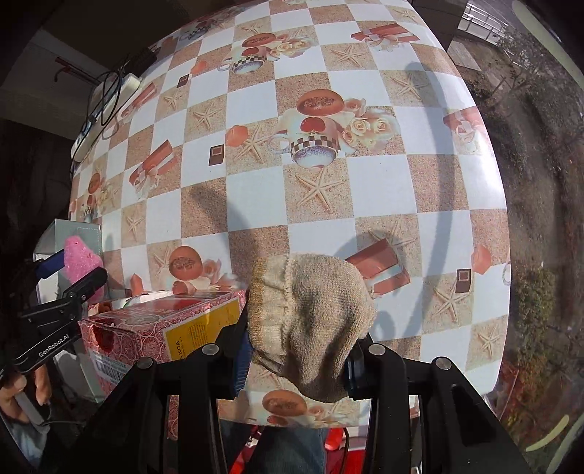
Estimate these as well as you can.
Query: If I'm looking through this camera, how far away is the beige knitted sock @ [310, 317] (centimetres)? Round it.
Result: About 8 cm
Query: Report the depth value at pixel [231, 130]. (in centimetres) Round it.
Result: About 23 cm
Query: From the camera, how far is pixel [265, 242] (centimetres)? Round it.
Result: About 23 cm
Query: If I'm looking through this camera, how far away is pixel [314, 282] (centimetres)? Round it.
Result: About 9 cm
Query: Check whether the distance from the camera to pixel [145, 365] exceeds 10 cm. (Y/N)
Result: N
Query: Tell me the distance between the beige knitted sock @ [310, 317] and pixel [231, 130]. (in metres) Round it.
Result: About 0.24 m
